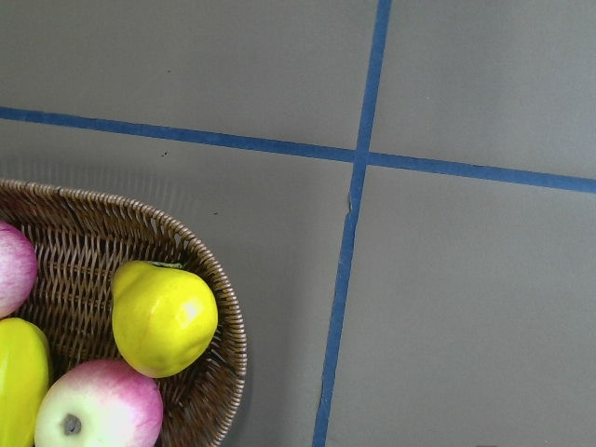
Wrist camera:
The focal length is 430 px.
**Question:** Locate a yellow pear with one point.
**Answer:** 162,316

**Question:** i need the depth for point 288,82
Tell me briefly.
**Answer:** It's about 33.9 centimetres away.

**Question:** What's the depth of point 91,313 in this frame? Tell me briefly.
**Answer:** The depth is 34.8 centimetres.

